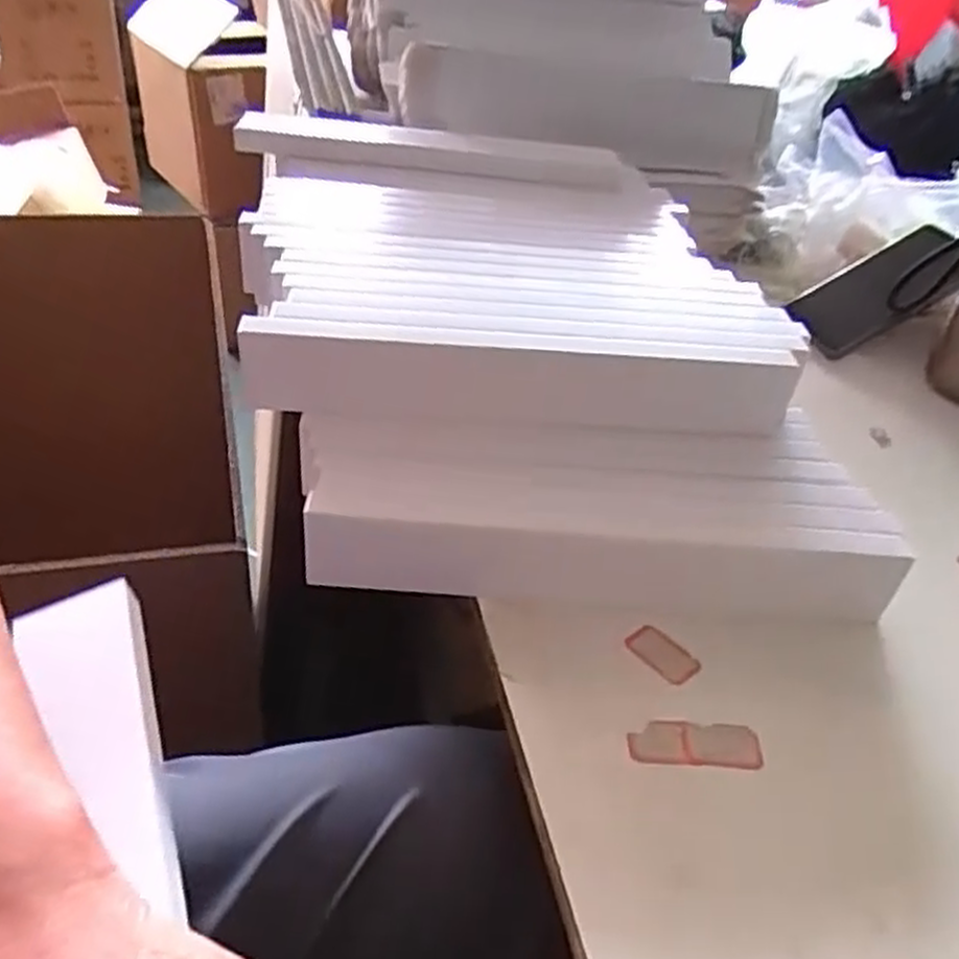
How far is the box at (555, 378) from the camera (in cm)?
47.3
